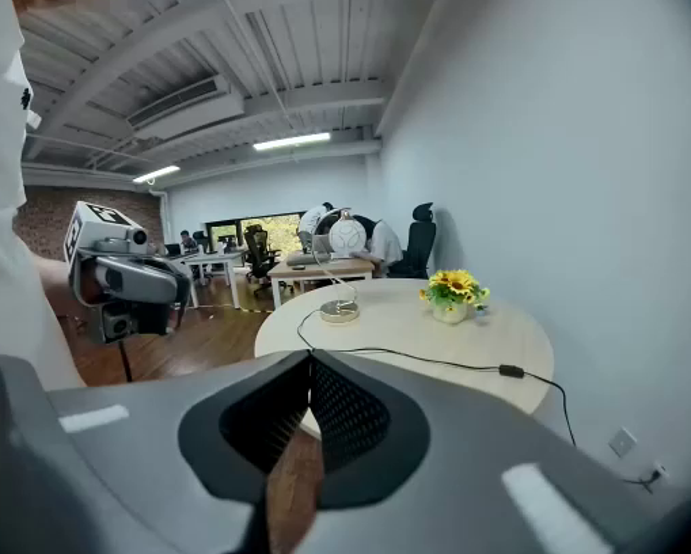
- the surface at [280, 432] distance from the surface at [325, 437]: 25 millimetres
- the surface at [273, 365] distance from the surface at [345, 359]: 34 millimetres
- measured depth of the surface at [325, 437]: 94 millimetres
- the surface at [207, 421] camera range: 45 millimetres
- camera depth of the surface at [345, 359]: 97 millimetres
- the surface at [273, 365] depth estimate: 85 millimetres
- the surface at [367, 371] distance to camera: 86 millimetres
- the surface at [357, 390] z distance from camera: 75 millimetres
